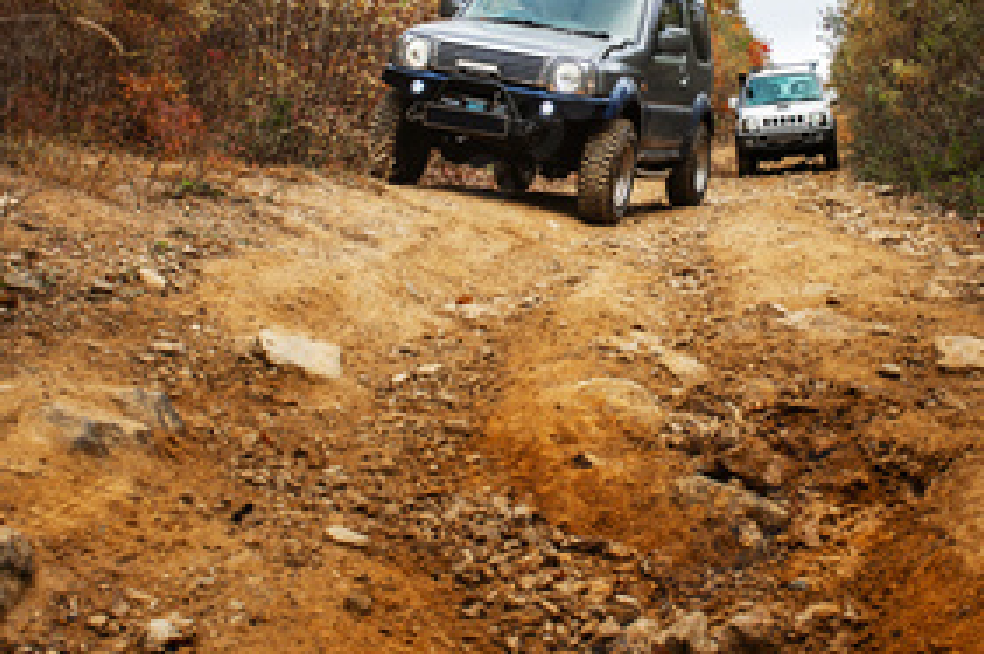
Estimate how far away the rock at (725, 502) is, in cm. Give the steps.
Opposite edges: (675, 481), (788, 520)
True size ≈ 36.9 cm
Size in pixels = sqrt((788 - 675)^2 + (520 - 481)^2) = 120 px
Focal length ≈ 1080 px
Distance = focal length * true size / size in pixels = 1080 * 36.9 / 120 = 332.1 cm
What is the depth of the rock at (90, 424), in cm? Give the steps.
Opposite edges: (43, 414), (149, 439)
True size ≈ 31.8 cm
Size in pixels = sqrt((149 - 43)^2 + (439 - 414)^2) = 109 px
Distance = focal length * true size / size in pixels = 1080 * 31.8 / 109 = 315.1 cm
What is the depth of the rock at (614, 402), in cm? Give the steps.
Opposite edges: (576, 382), (663, 425)
True size ≈ 35.4 cm
Size in pixels = sqrt((663 - 576)^2 + (425 - 382)^2) = 97 px
Distance = focal length * true size / size in pixels = 1080 * 35.4 / 97 = 394.1 cm
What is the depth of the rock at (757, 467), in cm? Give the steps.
Opposite edges: (726, 450), (781, 485)
True size ≈ 21.5 cm
Size in pixels = sqrt((781 - 726)^2 + (485 - 450)^2) = 65 px
Distance = focal length * true size / size in pixels = 1080 * 21.5 / 65 = 357.2 cm
